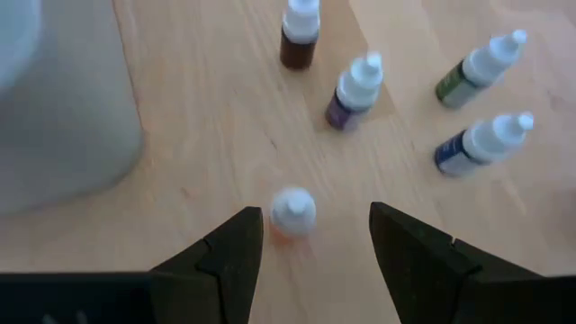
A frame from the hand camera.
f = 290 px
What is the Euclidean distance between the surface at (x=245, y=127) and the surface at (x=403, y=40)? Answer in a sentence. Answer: From the surface at (x=245, y=127) to the surface at (x=403, y=40) it is 10.8 centimetres.
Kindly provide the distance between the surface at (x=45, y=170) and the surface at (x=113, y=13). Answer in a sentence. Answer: Going straight from the surface at (x=45, y=170) to the surface at (x=113, y=13) covers 11.0 centimetres.
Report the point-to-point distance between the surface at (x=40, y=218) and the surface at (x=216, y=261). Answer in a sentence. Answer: The direct distance between the surface at (x=40, y=218) and the surface at (x=216, y=261) works out to 11.6 centimetres.
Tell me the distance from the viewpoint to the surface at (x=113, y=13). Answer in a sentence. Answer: From the viewpoint of this photo, the surface at (x=113, y=13) is 16.7 centimetres away.
